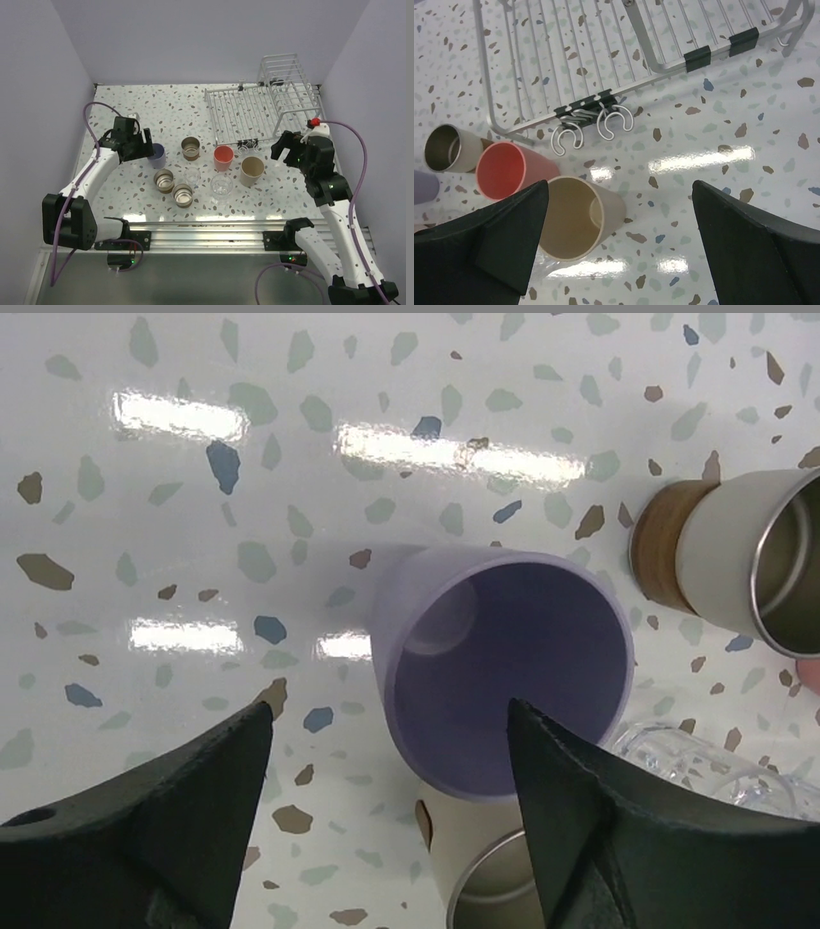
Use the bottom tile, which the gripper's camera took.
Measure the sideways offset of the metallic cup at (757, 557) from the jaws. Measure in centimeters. right: 13.3 centimeters
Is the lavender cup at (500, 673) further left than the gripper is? nope
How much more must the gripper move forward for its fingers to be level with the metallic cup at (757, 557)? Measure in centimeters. 5.7 centimeters
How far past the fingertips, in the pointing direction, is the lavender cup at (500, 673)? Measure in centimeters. 4.7 centimeters
